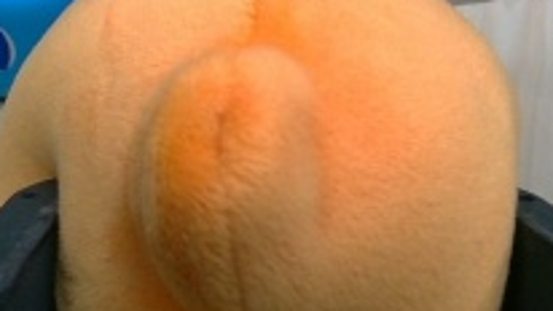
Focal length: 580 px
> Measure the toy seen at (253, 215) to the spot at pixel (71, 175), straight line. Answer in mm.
27 millimeters
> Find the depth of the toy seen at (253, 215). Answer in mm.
64 millimeters
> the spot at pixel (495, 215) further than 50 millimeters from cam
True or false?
true
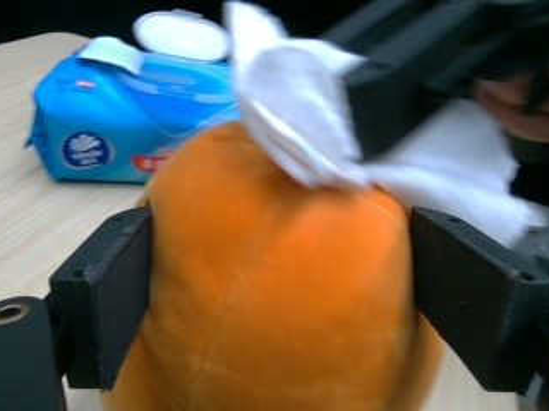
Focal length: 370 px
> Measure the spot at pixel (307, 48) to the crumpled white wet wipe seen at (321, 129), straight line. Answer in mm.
17 millimeters
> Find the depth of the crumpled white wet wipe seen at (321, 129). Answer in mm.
81 millimeters
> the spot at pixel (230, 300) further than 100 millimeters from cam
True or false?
false
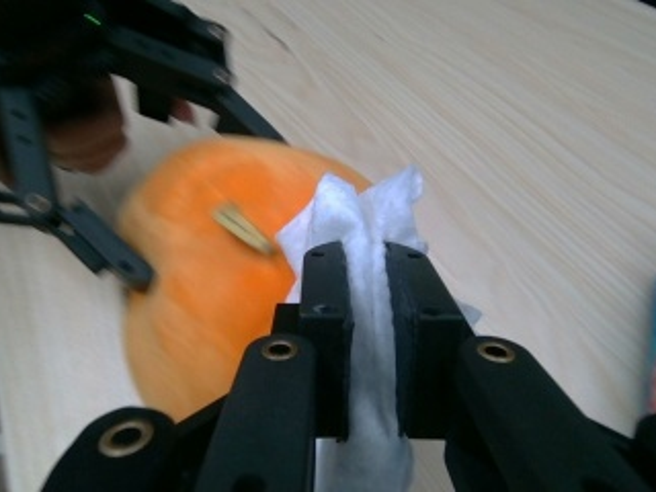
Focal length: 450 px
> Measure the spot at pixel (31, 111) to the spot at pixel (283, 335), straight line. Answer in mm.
141 millimeters
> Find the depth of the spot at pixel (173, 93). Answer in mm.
186 millimeters
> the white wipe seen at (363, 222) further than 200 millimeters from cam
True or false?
false
